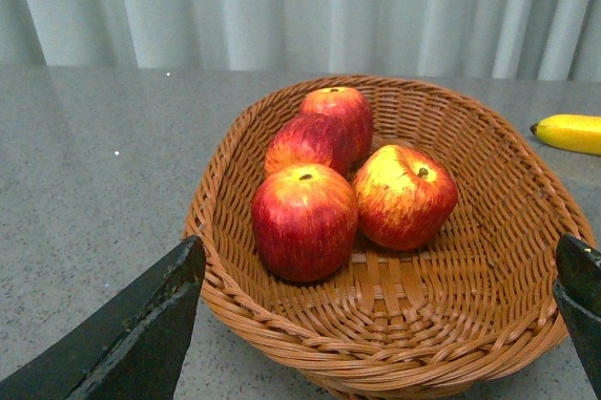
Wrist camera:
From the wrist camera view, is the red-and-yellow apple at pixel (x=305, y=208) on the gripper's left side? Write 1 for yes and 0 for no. 1
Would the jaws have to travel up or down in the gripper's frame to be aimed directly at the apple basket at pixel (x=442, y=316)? Down
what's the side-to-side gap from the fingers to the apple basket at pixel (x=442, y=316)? Right 54 millimetres
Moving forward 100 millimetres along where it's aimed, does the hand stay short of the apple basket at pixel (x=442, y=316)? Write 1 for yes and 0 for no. 0
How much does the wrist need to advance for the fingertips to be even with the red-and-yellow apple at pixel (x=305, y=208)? 113 millimetres
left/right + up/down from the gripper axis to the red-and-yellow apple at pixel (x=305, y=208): Left 26 millimetres, down 76 millimetres
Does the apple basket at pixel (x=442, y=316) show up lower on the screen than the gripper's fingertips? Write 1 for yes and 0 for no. 1
